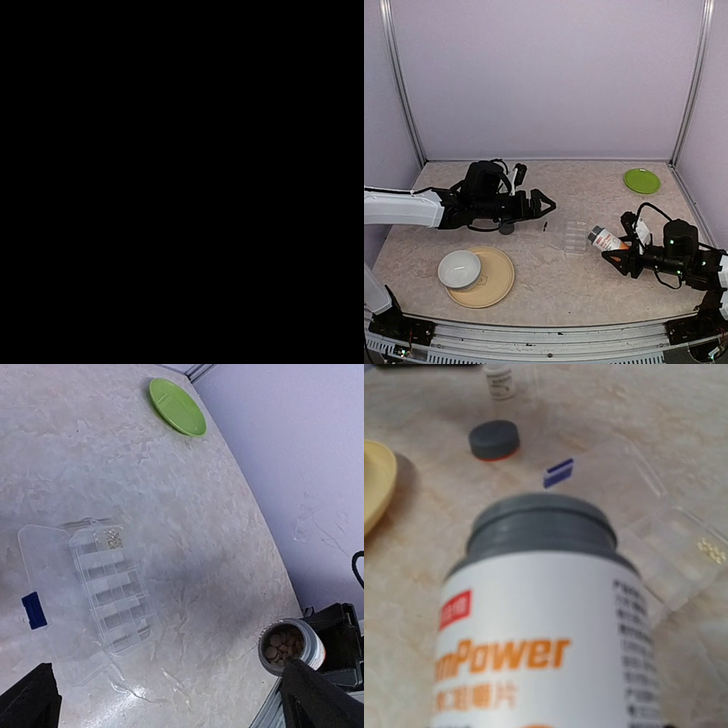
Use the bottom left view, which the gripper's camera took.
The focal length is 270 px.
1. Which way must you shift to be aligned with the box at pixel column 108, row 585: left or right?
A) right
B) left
B)
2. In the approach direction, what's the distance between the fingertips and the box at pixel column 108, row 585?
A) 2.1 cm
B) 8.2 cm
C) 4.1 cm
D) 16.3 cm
D)
